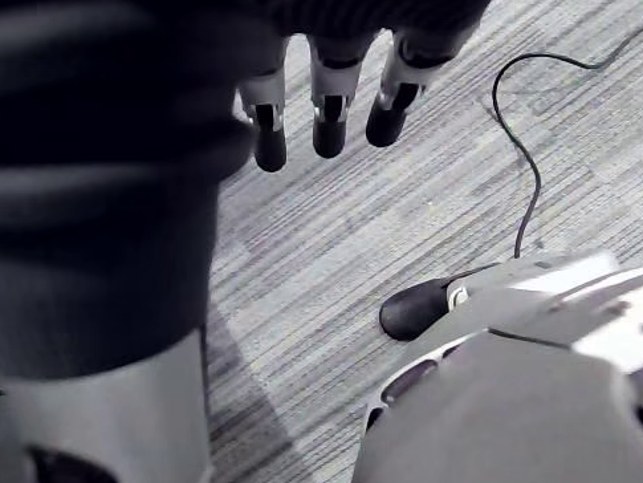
dist pixel (492, 435) to pixel (586, 205) (millimetres)? Digits only. 568
How far does pixel (495, 244) lie from the point of view of this shot (millimetres)? Digits only. 595
Estimate depth: pixel (520, 215). (Unit: millimetres) Digits only. 598
